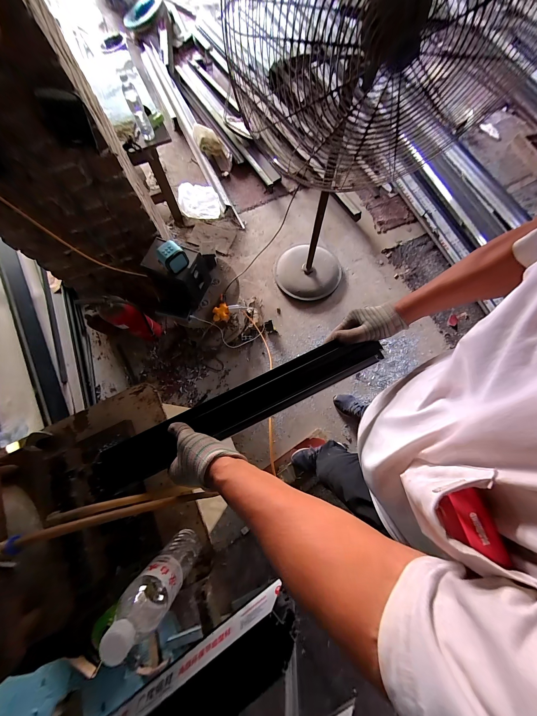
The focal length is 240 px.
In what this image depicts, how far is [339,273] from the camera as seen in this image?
152.8 cm

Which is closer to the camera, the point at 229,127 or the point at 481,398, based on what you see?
the point at 481,398

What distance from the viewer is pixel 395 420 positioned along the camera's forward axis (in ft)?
1.11

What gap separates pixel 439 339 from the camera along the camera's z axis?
1.45 meters

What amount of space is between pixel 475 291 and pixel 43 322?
2254mm

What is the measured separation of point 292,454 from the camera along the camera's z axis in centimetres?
124.4

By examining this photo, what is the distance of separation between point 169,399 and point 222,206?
4.324 feet

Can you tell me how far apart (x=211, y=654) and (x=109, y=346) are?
1.51 m

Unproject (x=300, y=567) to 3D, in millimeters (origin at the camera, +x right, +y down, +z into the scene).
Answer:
(28, 185, 213)

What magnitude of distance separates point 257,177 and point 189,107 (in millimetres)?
973

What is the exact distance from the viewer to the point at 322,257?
1.52 metres

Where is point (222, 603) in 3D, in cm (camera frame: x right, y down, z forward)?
(-22.1, 116.6, 115.2)

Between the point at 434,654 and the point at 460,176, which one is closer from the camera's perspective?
the point at 434,654

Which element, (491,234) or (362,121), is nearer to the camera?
(362,121)

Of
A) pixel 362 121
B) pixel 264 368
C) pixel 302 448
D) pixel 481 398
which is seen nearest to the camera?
pixel 481 398

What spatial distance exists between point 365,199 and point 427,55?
124.0cm

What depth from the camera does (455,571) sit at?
0.17 metres

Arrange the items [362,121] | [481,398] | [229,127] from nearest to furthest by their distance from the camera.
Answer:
[481,398]
[362,121]
[229,127]

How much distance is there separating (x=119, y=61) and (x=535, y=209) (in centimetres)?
315.5

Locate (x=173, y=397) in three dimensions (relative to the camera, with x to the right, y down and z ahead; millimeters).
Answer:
(-548, 231, 1401)

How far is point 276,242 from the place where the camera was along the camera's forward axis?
63.02 inches

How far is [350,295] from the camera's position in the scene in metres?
1.53

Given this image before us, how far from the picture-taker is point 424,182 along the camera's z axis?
1.47 meters
